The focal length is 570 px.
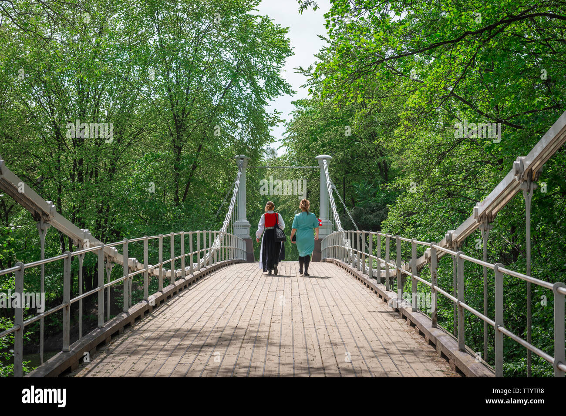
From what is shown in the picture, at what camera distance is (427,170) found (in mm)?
16172

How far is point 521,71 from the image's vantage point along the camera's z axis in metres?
9.64

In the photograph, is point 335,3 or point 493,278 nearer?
point 335,3

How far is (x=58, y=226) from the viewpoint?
845 cm

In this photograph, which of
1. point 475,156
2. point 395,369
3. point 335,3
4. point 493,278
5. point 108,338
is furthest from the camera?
point 475,156

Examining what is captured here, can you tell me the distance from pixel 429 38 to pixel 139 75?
53.4 ft

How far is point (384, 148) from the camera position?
1150 inches

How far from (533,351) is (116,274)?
2501 cm

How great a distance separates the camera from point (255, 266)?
661 inches

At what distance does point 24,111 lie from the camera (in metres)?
21.2

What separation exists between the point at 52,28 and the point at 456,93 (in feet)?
30.2

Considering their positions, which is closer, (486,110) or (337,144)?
(486,110)

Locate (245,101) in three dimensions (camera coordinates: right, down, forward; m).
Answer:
(-1.69, -4.79, 25.61)

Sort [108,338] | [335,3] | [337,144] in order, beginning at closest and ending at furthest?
[108,338] < [335,3] < [337,144]

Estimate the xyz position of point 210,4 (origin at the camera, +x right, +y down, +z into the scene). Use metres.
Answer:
(-3.21, -8.96, 25.14)

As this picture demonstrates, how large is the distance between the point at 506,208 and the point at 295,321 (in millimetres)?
4866

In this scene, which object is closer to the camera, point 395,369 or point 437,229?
point 395,369

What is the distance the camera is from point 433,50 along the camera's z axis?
1005 cm

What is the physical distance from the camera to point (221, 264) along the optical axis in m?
16.1

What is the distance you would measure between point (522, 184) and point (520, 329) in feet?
23.9

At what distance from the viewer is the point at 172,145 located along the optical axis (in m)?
24.7

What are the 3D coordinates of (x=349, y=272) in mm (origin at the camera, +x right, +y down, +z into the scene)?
(1615, 1578, 13883)

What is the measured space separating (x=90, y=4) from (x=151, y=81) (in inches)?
226
